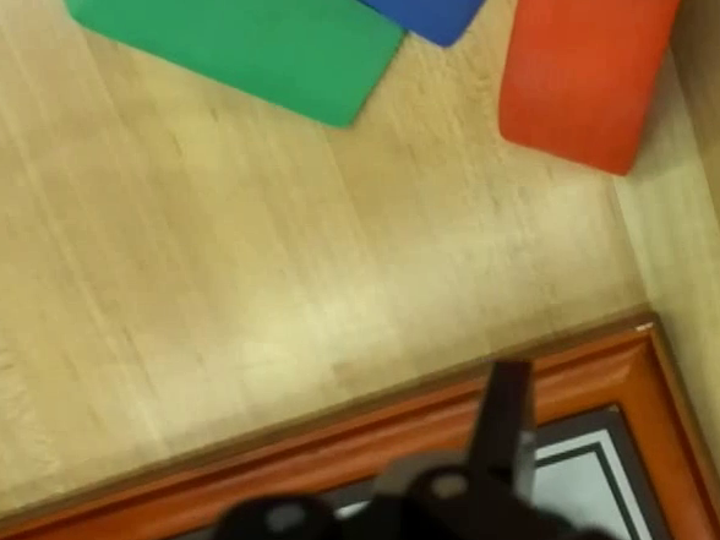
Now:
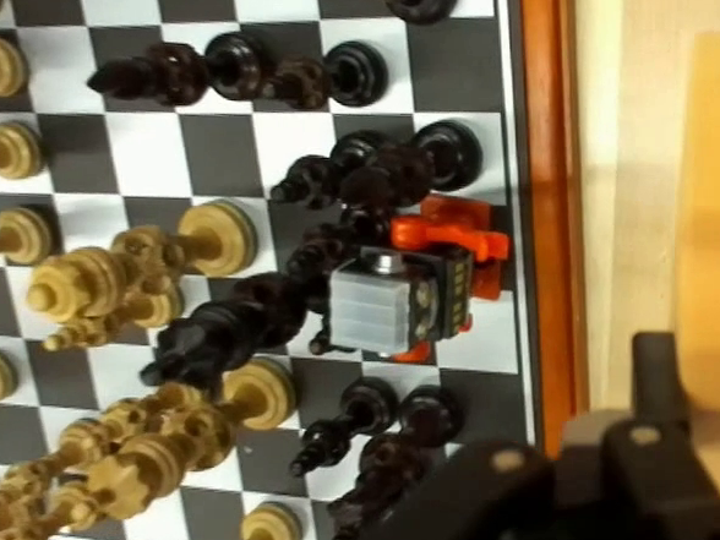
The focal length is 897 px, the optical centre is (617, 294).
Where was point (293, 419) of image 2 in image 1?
out of view
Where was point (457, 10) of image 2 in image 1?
out of view
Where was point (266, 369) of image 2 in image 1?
out of view
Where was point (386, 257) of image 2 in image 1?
out of view
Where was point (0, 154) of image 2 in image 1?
out of view
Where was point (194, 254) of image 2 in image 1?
out of view
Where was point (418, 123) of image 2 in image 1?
out of view
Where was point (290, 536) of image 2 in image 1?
out of view
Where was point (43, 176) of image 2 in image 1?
out of view
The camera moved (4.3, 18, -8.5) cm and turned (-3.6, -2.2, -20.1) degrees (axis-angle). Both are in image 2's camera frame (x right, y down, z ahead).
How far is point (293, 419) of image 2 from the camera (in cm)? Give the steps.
Match in image 1: out of view, so can't triangulate
Depth by eye ≈ 46.4 cm
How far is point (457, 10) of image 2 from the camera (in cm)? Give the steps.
Match in image 1: out of view, so can't triangulate
Depth by eye ≈ 37.3 cm
